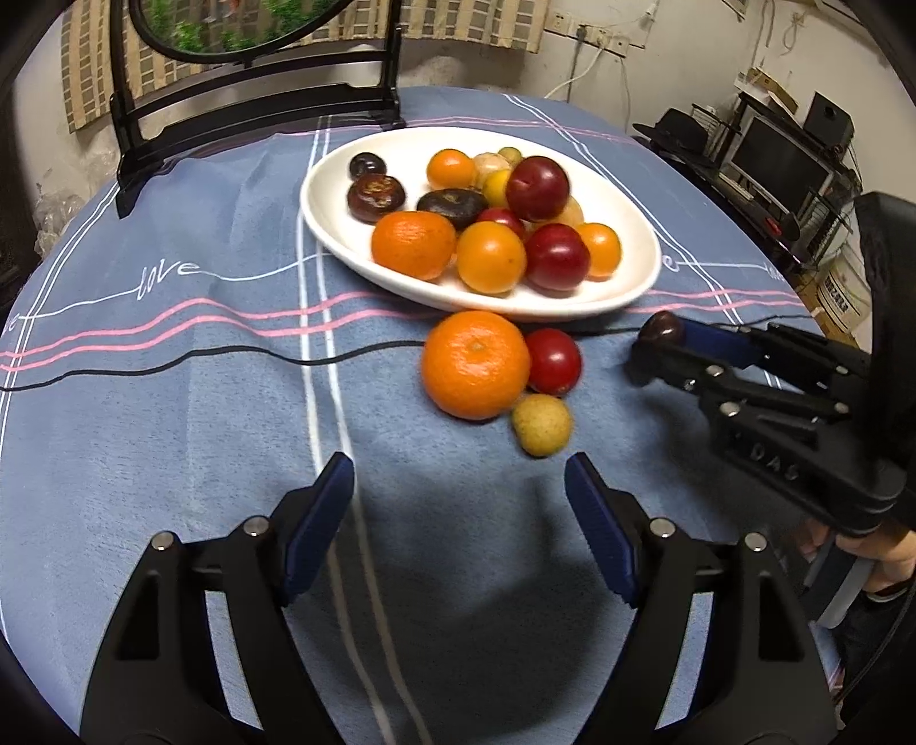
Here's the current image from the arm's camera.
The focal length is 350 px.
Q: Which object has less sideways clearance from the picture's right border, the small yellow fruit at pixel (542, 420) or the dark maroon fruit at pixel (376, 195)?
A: the small yellow fruit
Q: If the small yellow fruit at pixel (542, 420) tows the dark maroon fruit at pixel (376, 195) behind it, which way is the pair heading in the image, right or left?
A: right
